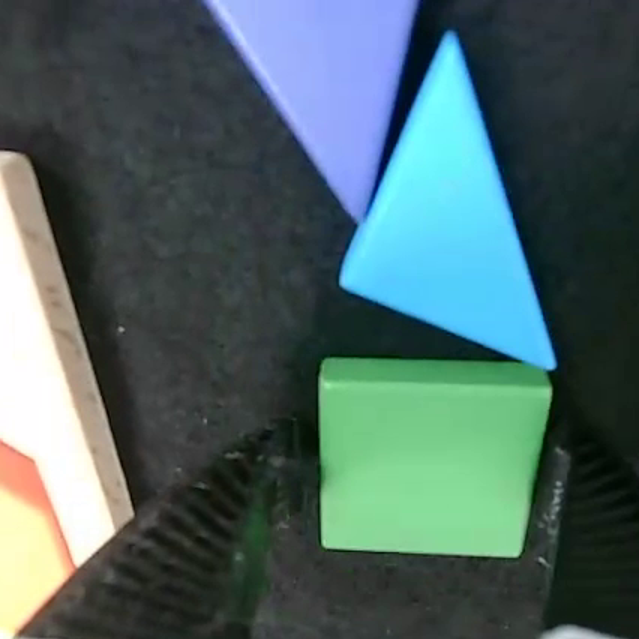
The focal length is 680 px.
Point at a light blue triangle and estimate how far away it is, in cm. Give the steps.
Location: (447, 240)
Edges: (349, 246), (507, 198)
Size in the image = √((507 - 349)² + (246 - 198)²) = 165 px
Actual size ≈ 2.2 cm
Depth = focal length × actual size / size in the image = 680 × 2.2 / 165 = 9.1 cm
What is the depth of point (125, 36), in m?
0.088
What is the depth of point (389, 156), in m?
0.091
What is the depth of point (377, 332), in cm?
10.9
